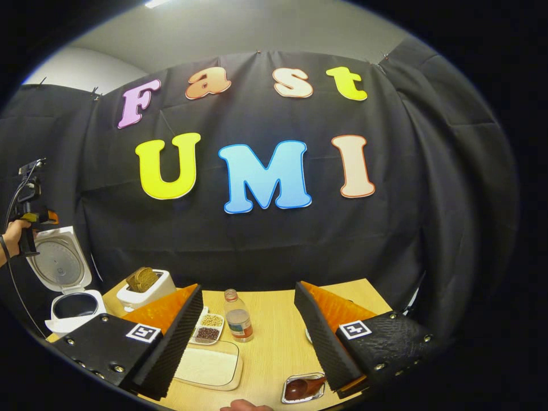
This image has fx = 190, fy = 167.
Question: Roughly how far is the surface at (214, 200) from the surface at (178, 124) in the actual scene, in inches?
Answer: My estimate is 16.8 inches.

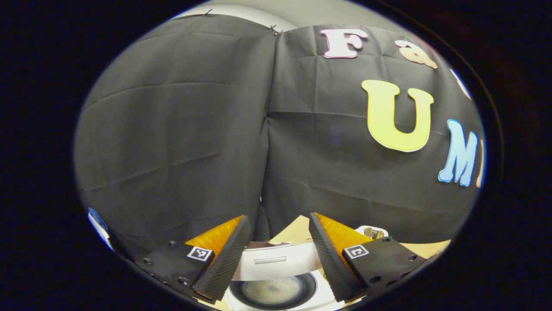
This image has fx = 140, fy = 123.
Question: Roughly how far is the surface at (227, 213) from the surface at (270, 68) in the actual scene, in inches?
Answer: My estimate is 35.8 inches.

